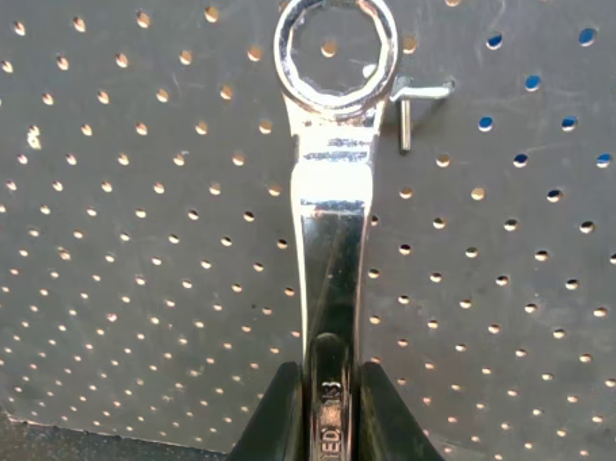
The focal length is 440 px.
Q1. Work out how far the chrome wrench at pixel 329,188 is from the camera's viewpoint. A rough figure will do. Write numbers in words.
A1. eight centimetres

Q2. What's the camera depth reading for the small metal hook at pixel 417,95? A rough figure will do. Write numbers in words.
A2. fifteen centimetres

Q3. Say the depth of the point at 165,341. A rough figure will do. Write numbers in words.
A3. twenty-four centimetres

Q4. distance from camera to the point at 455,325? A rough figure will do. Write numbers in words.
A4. nineteen centimetres

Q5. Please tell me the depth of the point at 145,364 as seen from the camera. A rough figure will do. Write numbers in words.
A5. twenty-six centimetres

